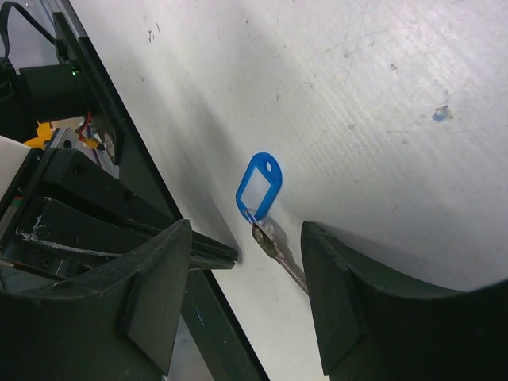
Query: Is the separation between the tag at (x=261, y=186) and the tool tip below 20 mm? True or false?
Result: false
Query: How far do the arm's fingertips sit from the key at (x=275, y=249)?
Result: 34 mm
